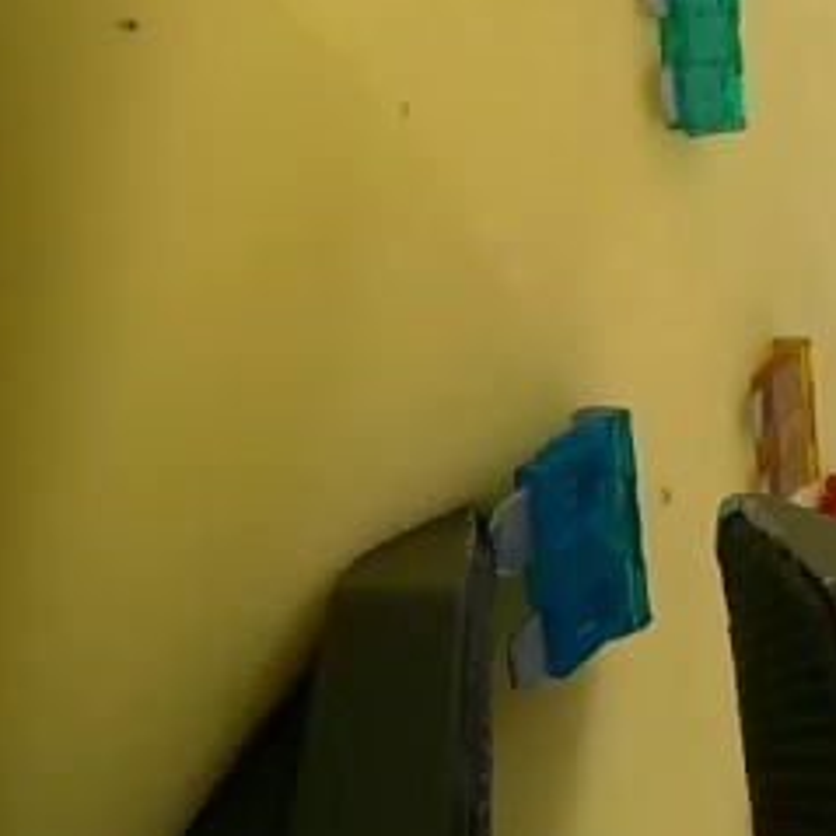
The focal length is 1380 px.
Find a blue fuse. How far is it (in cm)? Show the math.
Location: (571, 526)
Opposite edges: (557, 437), (580, 667)
Span in pixels = √((580 − 557)² + (667 − 437)²) = 231 px
Actual span ≈ 1.7 cm
Depth = focal length × actual span / span in pixels = 1380 × 1.7 / 231 = 10.2 cm
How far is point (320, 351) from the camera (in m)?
0.081
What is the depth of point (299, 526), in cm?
7.9
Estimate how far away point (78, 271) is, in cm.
6.4
